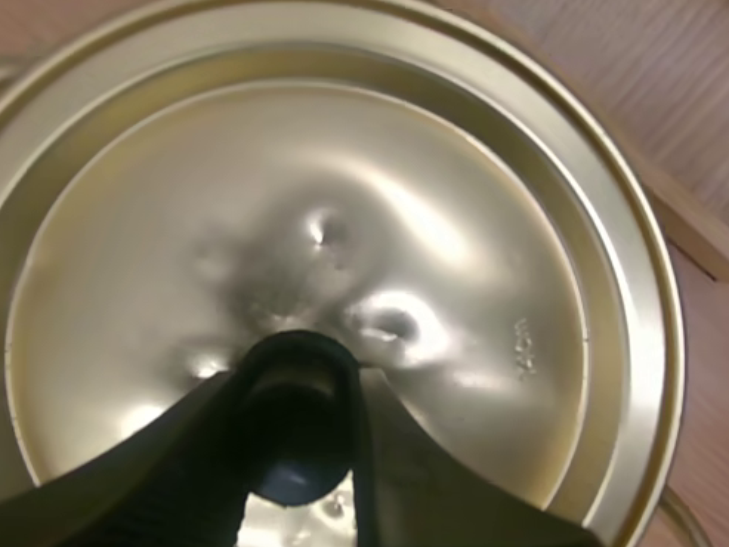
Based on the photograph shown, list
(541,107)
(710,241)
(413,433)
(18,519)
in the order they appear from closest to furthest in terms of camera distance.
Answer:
(18,519), (413,433), (541,107), (710,241)

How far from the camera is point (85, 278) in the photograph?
13.8 cm

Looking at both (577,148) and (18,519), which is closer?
(18,519)

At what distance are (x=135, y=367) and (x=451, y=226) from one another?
3.31 inches

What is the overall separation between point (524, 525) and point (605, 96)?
0.170 m

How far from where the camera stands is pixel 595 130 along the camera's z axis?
0.420ft

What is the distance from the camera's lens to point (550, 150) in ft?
0.430

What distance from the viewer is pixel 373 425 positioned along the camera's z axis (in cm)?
9.5

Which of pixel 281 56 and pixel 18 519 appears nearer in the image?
pixel 18 519

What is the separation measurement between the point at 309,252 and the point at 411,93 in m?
0.044

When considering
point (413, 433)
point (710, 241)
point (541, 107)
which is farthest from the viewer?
point (710, 241)

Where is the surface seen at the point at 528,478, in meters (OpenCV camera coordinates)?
(0.040, 0.051, 0.142)

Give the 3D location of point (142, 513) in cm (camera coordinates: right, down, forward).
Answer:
(-2.9, 3.1, 7.5)

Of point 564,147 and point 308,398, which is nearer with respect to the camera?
point 308,398

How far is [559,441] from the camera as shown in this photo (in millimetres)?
141

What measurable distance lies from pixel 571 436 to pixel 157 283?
108mm

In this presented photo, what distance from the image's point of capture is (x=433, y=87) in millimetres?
131

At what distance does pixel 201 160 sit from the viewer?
0.135 m

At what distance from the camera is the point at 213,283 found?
140 millimetres

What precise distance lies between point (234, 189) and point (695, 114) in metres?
0.161

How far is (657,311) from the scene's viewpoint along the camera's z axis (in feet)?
0.439

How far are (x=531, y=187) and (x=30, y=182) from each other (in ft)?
0.381

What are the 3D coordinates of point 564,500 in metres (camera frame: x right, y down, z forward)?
(0.049, 0.056, 0.140)
